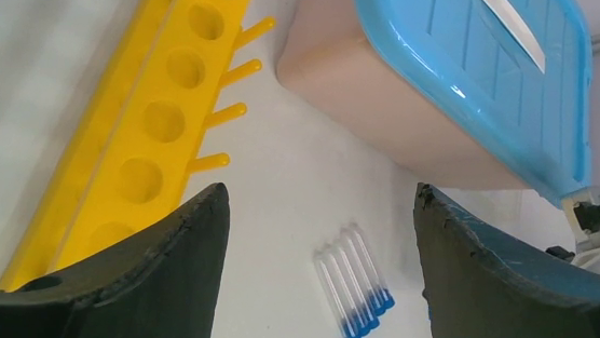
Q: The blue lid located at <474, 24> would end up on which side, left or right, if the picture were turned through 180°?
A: Left.
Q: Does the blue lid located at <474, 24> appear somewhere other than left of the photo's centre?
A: Yes.
